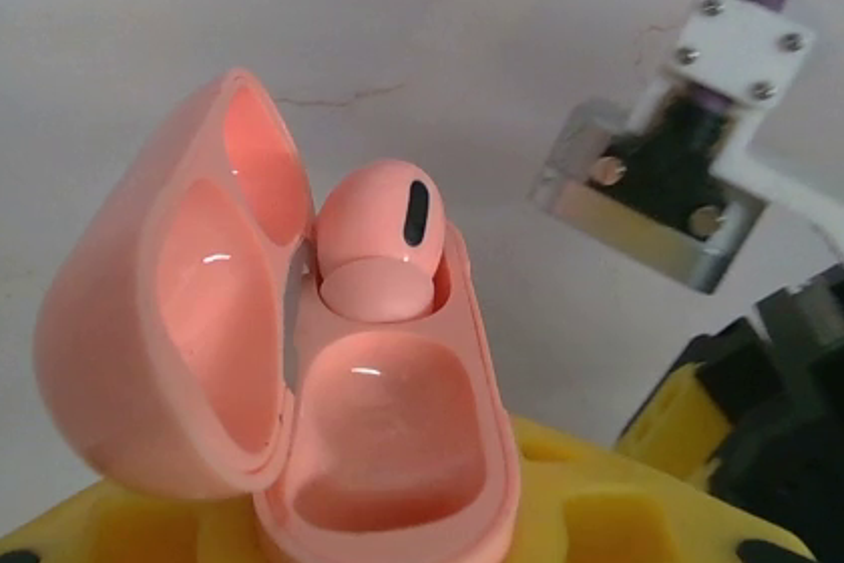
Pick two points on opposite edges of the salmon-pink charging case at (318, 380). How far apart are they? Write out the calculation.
Real span ≈ 4.1 cm
Opposite edges: (98, 215), (511, 525)
Span in the image = √((511 - 98)² + (525 - 215)²) = 516 px
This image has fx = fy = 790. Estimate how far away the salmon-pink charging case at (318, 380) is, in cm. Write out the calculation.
Depth = focal length × real span / span in the image = 790 × 4.1 / 516 = 6.3 cm
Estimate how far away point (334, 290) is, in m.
0.084
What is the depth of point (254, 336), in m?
0.072
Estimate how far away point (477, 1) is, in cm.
37.4
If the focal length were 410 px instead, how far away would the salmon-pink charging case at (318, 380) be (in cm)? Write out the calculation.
Depth = focal length × real span / span in the image = 410 × 4.1 / 516 = 3.3 cm
